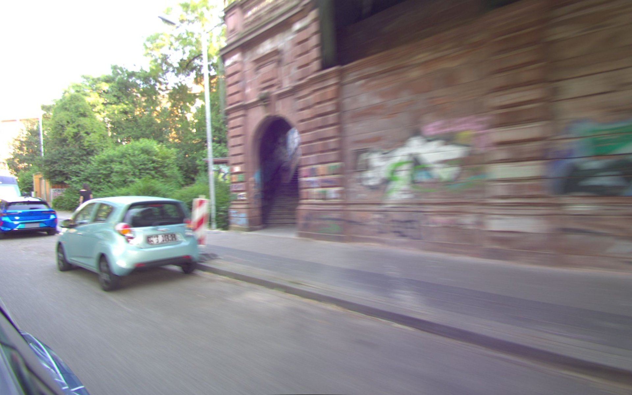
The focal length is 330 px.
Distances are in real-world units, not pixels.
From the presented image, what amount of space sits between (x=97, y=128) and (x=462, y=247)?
24948mm

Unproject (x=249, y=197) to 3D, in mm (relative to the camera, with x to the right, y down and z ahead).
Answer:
(-2118, 45, 11198)

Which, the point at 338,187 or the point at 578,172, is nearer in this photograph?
the point at 578,172

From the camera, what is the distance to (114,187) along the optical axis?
64.1 feet

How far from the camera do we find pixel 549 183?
213 inches

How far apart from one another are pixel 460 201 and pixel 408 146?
1.58m

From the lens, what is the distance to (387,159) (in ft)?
24.7

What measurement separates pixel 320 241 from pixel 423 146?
3.51 metres

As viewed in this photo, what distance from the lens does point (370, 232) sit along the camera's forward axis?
780 centimetres

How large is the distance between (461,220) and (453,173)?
91 cm

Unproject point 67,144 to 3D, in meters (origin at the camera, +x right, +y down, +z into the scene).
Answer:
(-16.42, -3.42, 22.10)

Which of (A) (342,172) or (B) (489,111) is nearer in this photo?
(B) (489,111)

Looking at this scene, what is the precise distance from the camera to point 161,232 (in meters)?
5.57

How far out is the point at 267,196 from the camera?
13032 millimetres

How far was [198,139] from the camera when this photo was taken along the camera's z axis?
24.9 metres

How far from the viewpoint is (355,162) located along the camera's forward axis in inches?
318

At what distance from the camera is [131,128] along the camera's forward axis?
32.4m

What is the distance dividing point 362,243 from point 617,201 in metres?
4.61

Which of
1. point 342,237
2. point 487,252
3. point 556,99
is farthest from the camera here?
point 342,237

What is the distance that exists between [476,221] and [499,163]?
111 cm

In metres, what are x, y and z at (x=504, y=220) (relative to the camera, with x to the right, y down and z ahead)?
(3.42, 0.42, 5.80)

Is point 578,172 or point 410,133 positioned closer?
point 578,172

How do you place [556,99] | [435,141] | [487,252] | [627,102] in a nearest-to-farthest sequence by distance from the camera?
[627,102]
[556,99]
[487,252]
[435,141]
